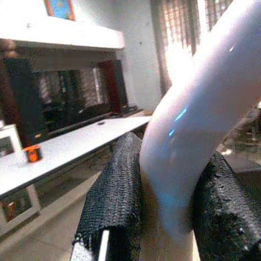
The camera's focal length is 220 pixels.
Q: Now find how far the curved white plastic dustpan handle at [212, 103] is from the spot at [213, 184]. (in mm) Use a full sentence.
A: As the crow flies, the spot at [213, 184] to the curved white plastic dustpan handle at [212, 103] is 23 mm.
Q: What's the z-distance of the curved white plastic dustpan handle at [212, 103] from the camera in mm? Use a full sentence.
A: The depth of the curved white plastic dustpan handle at [212, 103] is 59 mm.
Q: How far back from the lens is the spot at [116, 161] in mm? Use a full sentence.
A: The spot at [116, 161] lies at roughly 70 mm from the camera.
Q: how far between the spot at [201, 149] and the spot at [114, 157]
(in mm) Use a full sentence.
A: The 3D distance between the spot at [201, 149] and the spot at [114, 157] comes to 28 mm.
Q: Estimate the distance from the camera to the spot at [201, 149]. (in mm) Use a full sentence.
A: The camera sees the spot at [201, 149] at a depth of 61 mm.
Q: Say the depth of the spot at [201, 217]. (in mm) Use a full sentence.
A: The distance between the lens and the spot at [201, 217] is 62 mm.
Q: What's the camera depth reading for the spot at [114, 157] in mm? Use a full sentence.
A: The z-distance from the camera to the spot at [114, 157] is 73 mm.
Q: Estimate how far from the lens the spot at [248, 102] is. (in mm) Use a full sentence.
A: From the look of it, the spot at [248, 102] is 61 mm from the camera.
